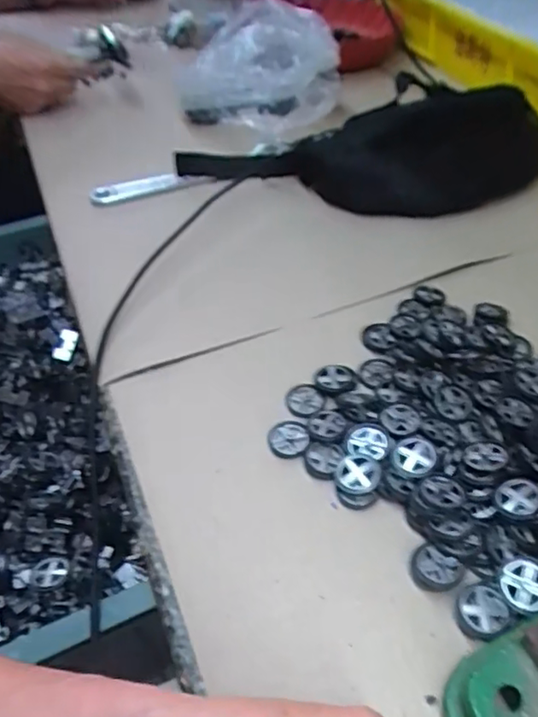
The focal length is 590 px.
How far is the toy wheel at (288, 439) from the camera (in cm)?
38.3
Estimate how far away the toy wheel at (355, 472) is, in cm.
35.9
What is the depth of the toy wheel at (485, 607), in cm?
30.0
